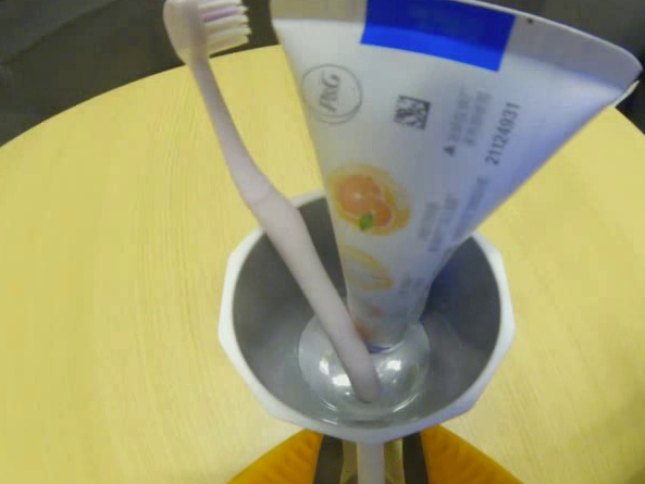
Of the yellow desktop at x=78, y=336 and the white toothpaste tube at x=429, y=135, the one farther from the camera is the yellow desktop.
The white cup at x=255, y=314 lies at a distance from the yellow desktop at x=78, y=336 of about 0.19 metres.
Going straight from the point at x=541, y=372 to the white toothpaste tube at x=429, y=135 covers 0.20 metres.
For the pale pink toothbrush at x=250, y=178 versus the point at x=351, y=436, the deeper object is the pale pink toothbrush at x=250, y=178.
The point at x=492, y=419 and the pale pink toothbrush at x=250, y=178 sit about 0.19 metres from each other.
